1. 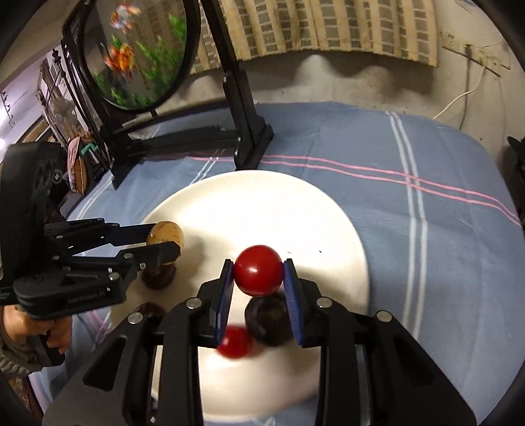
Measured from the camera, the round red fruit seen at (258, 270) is 11 cm away.
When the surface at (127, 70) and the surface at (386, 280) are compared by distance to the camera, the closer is the surface at (386, 280).
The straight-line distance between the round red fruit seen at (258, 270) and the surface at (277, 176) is 13 cm.
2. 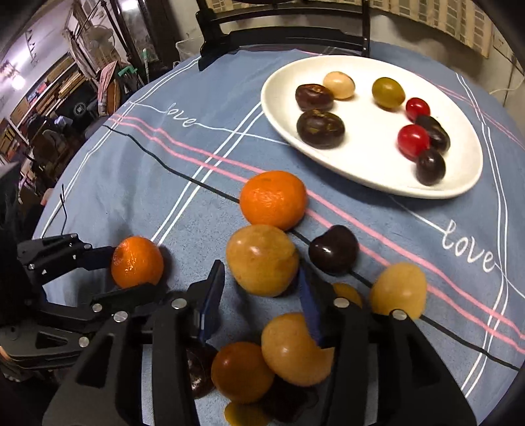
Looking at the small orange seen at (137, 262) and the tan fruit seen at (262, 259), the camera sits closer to the tan fruit.
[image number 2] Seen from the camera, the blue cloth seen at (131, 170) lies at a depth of 21 cm.
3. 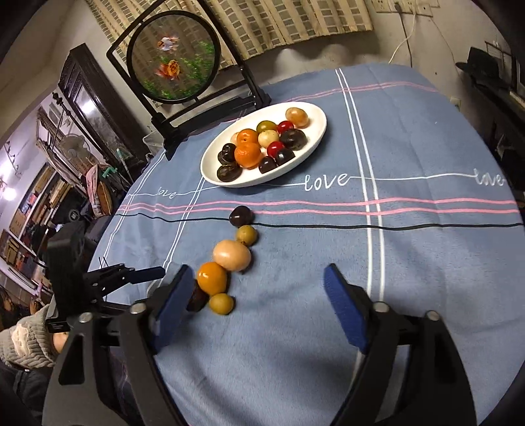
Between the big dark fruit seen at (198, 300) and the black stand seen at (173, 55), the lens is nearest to the big dark fruit.
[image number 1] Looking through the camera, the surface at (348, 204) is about 20 cm away.
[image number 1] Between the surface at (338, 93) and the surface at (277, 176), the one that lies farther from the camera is the surface at (338, 93).
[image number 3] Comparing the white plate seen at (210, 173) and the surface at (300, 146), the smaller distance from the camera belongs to the surface at (300, 146).
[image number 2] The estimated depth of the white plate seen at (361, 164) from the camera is 15 cm.
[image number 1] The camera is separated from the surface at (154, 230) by 17 cm.
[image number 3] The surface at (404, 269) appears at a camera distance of 15 cm.
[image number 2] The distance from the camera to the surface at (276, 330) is 9 cm.
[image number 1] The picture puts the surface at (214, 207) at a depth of 24 cm.
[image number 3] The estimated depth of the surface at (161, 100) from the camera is 50 cm.
